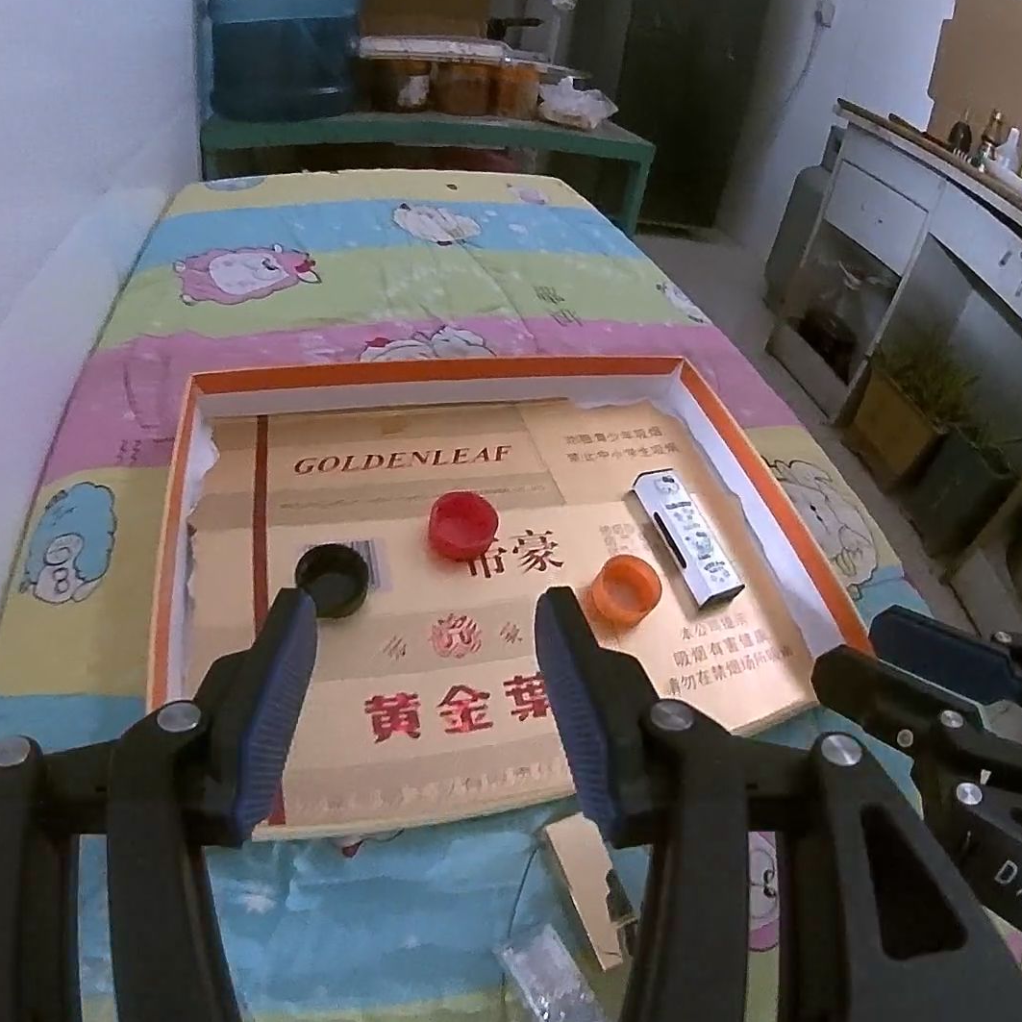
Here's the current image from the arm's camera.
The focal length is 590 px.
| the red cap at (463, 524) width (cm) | 3 |
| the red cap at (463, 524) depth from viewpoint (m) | 0.27 |
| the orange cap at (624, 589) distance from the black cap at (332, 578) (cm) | 13 |
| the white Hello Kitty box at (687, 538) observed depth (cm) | 27 |
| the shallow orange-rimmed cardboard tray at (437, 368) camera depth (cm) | 32 |
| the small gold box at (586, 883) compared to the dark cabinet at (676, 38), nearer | small gold box |
